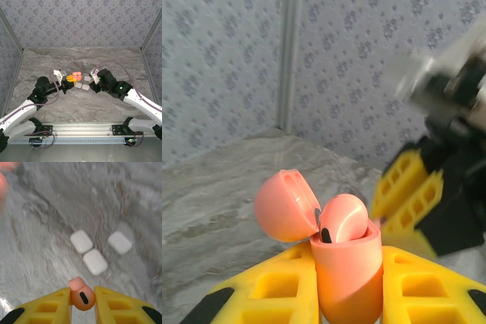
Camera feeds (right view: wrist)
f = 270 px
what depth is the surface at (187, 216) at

0.495 meters

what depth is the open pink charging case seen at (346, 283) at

0.070 meters

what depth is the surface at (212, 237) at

0.459 meters

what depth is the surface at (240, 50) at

0.705 meters

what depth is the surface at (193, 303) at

0.359 meters

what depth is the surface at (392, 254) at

0.079 meters

